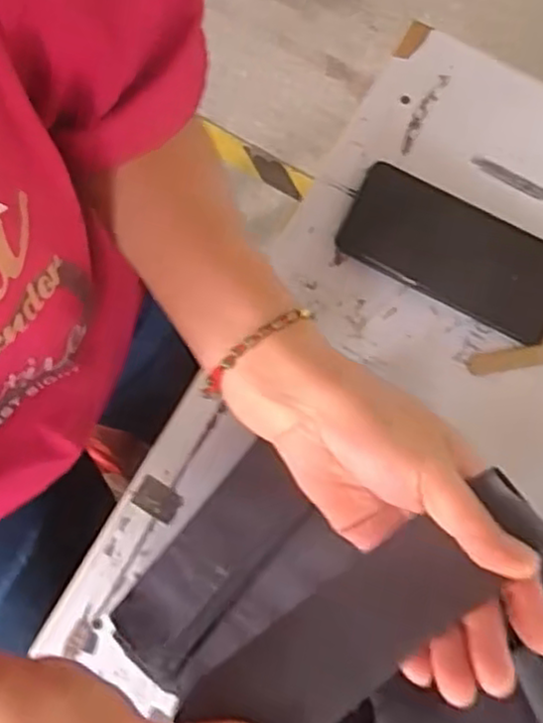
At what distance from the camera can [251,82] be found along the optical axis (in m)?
1.379

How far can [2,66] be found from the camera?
0.239m

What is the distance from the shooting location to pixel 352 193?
0.544m

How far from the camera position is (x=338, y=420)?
0.345 meters

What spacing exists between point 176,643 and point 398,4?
4.887 feet

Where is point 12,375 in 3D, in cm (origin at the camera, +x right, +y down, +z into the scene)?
(-13.4, 0.7, 35.5)

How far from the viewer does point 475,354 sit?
21.32 inches

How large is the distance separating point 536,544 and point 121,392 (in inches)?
15.09

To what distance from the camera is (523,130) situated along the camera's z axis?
22.02 inches

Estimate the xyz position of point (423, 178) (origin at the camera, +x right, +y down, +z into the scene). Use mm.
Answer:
(119, -147, 551)

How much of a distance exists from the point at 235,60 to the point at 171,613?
120.9 centimetres

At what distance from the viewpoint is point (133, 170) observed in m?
0.366

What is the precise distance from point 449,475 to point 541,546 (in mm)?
51

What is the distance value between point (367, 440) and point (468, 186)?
292 millimetres

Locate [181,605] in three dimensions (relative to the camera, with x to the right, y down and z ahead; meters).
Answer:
(-0.057, 0.145, 0.458)

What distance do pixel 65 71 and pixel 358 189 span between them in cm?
30.1

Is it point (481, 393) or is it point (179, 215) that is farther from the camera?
point (481, 393)

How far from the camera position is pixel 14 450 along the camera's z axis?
0.419m

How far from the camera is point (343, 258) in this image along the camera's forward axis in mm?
538

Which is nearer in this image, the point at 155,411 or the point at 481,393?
the point at 481,393

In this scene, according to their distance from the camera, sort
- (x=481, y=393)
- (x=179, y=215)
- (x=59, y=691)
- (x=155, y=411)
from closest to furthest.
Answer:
(x=59, y=691), (x=179, y=215), (x=481, y=393), (x=155, y=411)

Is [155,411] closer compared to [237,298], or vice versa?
[237,298]

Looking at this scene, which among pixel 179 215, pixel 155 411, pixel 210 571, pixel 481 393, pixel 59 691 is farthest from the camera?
pixel 155 411
